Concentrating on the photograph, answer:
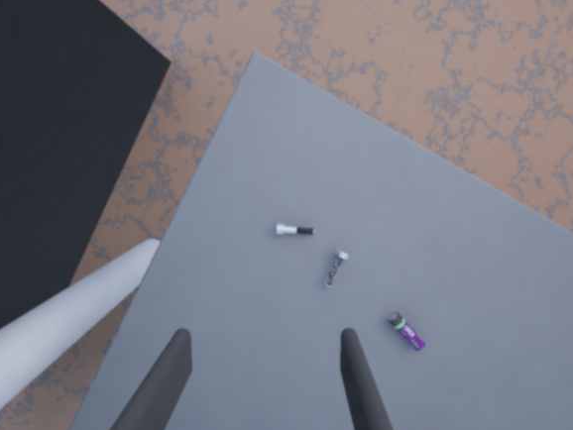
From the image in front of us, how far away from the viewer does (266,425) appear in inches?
17.04

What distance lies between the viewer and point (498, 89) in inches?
43.07

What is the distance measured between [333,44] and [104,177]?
0.750 m

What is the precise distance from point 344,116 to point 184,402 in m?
0.370

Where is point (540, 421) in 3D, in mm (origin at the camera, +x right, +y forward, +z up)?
(312, 438, -254)

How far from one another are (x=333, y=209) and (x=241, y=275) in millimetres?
124

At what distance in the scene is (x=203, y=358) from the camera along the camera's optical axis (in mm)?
418

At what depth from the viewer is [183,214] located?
0.393 meters

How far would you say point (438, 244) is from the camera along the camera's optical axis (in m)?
0.402

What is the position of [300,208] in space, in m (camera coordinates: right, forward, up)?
(0.015, 0.393, 0.007)

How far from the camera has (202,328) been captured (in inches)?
16.25

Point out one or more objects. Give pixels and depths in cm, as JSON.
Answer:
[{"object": "battery", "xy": [406, 331], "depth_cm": 40.2}, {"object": "bolt", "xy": [292, 230], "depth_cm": 38.7}]

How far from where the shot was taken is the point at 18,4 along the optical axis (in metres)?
0.504

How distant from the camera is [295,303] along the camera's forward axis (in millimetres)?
410

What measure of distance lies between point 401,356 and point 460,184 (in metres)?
0.207
